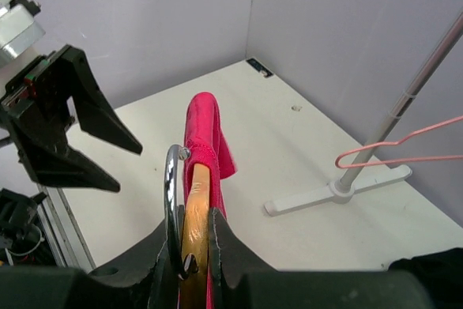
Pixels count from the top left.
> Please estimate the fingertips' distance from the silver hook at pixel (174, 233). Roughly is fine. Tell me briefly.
It's 4 cm.
